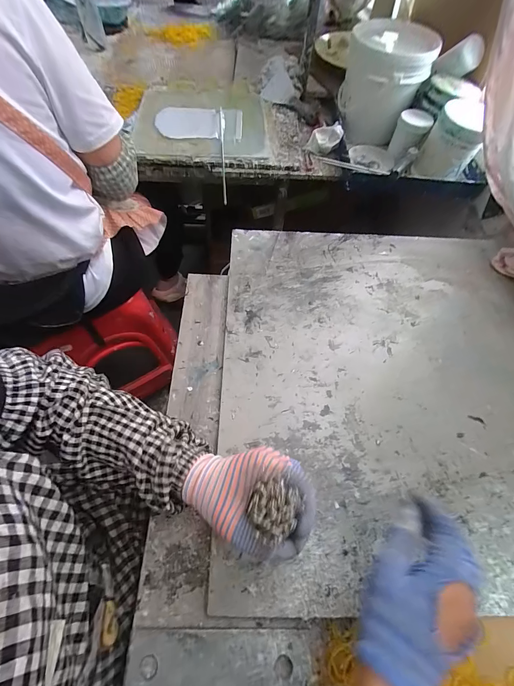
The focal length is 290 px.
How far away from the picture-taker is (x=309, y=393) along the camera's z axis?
439mm

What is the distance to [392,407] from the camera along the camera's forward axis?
1.418 feet

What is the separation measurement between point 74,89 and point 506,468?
0.78m

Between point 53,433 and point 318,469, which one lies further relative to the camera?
point 318,469

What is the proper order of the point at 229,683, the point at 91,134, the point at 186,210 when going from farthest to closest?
the point at 186,210, the point at 91,134, the point at 229,683

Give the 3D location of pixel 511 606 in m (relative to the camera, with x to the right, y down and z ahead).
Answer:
(0.286, 0.296, 0.328)

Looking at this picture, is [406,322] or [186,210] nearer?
[406,322]

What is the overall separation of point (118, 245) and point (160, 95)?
1.363 feet

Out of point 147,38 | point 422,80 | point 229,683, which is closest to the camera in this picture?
point 229,683

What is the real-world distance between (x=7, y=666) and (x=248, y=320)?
416mm

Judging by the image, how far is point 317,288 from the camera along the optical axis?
528 mm

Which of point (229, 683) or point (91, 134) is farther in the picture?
point (91, 134)

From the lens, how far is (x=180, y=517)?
0.37m

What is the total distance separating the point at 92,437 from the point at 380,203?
1009 millimetres

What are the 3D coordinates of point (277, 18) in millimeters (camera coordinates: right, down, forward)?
(57, -894, 802)

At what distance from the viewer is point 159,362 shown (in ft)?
3.16

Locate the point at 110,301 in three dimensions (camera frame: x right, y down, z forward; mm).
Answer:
(-370, -105, 734)

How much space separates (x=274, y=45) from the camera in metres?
0.89

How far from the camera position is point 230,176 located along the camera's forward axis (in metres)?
0.71

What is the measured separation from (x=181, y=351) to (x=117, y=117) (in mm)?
379

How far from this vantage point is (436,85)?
0.61m

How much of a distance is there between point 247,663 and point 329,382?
13.09 inches

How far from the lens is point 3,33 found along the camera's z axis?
317 mm
